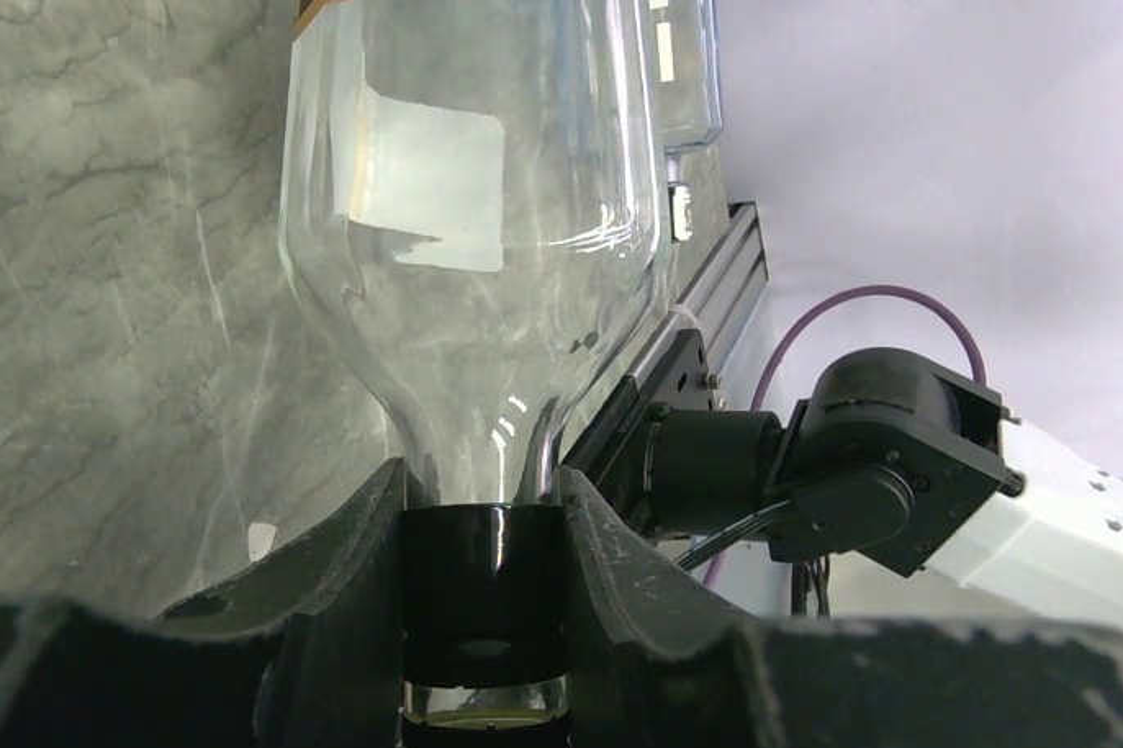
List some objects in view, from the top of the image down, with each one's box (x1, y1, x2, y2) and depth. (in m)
- clear plastic container: [280, 0, 670, 504]; 0.125 m
- clear plastic container: [647, 0, 722, 152]; 0.243 m

